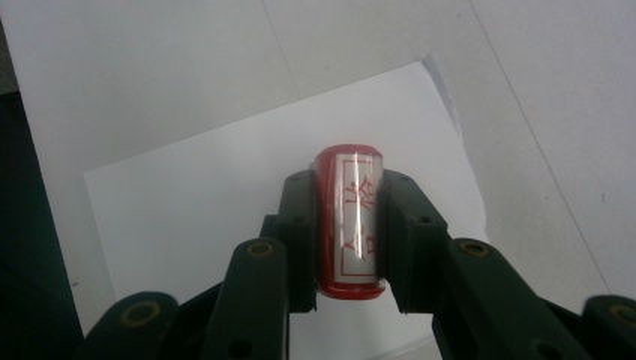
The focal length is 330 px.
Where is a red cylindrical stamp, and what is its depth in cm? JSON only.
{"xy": [350, 170], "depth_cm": 9.3}
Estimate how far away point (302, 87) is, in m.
0.140
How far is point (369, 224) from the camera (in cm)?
8.9
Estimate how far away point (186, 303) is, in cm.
6.6
